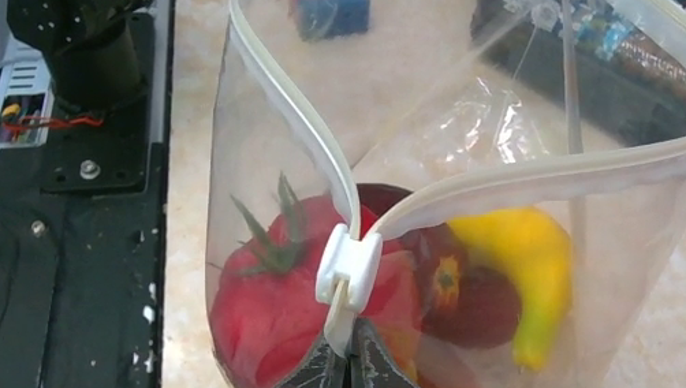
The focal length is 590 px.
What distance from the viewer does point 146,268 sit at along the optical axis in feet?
1.268

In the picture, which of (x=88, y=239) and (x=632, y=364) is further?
(x=88, y=239)

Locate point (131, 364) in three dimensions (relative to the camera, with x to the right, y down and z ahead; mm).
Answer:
(-125, 101, 345)

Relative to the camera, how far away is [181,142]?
46.1cm

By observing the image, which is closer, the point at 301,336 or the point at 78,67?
the point at 301,336

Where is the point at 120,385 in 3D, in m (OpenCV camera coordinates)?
(-0.128, 0.111, 0.336)

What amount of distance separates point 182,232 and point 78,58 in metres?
0.140

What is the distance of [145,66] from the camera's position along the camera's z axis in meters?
0.497

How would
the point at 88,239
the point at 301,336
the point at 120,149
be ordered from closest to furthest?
the point at 301,336 → the point at 88,239 → the point at 120,149

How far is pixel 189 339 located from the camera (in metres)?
0.358

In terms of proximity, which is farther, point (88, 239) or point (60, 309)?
point (88, 239)

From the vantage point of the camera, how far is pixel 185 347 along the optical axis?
0.355 m

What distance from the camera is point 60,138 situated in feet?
1.461

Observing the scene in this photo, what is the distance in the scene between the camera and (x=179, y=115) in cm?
48.0

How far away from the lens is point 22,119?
0.461 meters

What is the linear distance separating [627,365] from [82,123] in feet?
1.376

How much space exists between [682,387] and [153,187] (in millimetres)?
378

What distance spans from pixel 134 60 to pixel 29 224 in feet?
0.471

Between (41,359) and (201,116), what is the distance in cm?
22.0

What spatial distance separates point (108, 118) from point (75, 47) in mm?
63

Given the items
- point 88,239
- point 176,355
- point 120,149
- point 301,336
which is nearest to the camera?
point 301,336

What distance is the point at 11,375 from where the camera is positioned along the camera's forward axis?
0.332m

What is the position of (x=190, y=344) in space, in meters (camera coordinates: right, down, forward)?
(-0.093, 0.092, 0.357)
